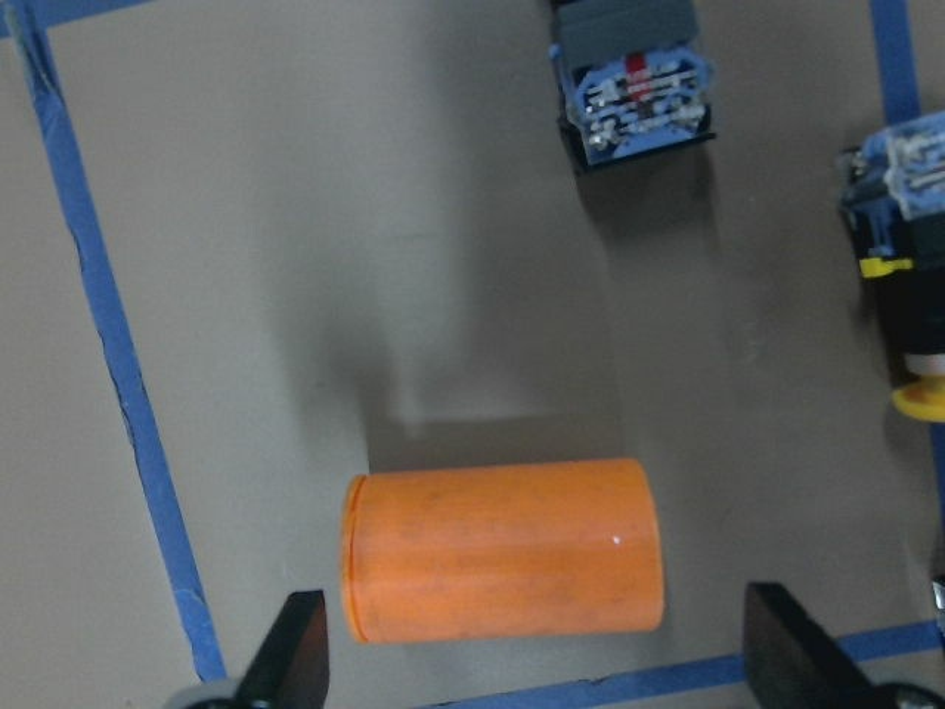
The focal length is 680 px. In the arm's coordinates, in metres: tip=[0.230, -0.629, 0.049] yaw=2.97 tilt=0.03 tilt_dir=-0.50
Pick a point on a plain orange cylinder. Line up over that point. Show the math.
Plain orange cylinder: pixel (504, 569)
Going straight down, the gripper lands at: (528, 586)
Gap right in the image ≈ -0.006 m
Gap up in the image ≈ 0.004 m
Image right, in the arm's axes = (cos(yaw), sin(yaw)) = (cos(2.97), sin(2.97)) = (-0.985, 0.171)
Image up, in the arm's axes = (-sin(yaw), cos(yaw)) = (-0.171, -0.985)
Move = gap right × image right + gap up × image up = -0.006 × (-0.985, 0.171) + 0.004 × (-0.171, -0.985) = (0.005, -0.005) m
Goal = tip + move = (0.230, -0.629) + (0.005, -0.005) = (0.235, -0.634) m
Distance to move = √(0.005² + (-0.005)²) = 0.007 m
Lined up to begin with (within 0.02 m)? 0.007 < 0.02, so yes
